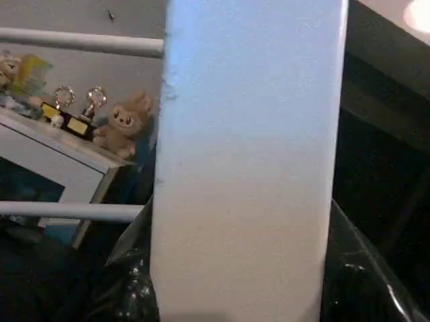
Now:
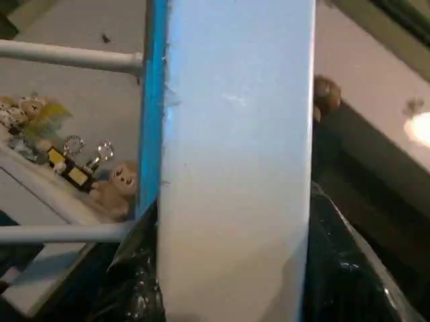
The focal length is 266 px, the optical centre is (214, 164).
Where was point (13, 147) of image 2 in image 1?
[4, 105]
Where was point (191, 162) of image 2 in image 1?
moved
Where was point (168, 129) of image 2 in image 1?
moved
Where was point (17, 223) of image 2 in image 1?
[34, 172]
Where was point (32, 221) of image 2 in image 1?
[47, 167]
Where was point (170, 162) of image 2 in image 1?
moved
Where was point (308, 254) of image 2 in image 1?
on the gripper
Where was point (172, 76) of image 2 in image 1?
moved
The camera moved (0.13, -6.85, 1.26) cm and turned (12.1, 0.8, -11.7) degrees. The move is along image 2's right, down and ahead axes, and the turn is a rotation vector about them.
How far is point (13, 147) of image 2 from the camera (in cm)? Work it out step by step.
In image 1: (4, 105)
Lens distortion: small
With the camera's turn undone = (4, 105) rotated by (-12.1, -0.8, 11.7) degrees = (17, 121)
Disparity in y = 121 - 147 = -26 px
Pixels from centre = 121 - 164 = -43 px
Depth = (focal length * move down - pixels from centre * move ahead) / disparity = (266 * (-6.85) - (-43) * 1.26) / (-26) = (-1822.1 - (-54.18)) / (-26) = -1767.92 / (-26) = 68.0 cm
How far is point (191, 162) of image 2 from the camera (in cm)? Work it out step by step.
In image 1: it moved, so can't triangulate
Depth by eye ≈ 7.8 cm
